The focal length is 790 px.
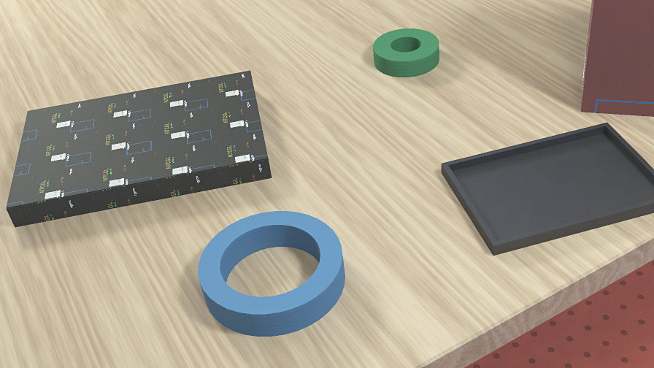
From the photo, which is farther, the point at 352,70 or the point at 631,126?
the point at 352,70

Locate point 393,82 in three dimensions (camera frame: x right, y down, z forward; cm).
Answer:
(6.8, -10.4, 80.8)

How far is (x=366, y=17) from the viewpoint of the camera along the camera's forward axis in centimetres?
92.4

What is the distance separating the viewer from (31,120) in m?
0.782

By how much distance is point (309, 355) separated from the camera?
1.793 ft

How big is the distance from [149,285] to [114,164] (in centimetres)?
14.4

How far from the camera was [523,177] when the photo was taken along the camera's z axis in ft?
2.182

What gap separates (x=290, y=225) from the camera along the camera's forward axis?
0.617 meters

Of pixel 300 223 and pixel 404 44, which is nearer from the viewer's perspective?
pixel 300 223

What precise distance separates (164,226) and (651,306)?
1.330 meters

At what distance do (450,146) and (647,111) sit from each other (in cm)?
18.2

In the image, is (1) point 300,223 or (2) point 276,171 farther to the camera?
(2) point 276,171

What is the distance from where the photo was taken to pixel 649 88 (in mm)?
700

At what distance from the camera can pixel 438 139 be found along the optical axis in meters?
0.724

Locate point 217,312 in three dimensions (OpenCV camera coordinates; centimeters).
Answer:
(-7.9, 9.3, 56.9)

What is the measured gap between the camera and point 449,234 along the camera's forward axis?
0.626 metres

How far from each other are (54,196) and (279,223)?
0.683ft
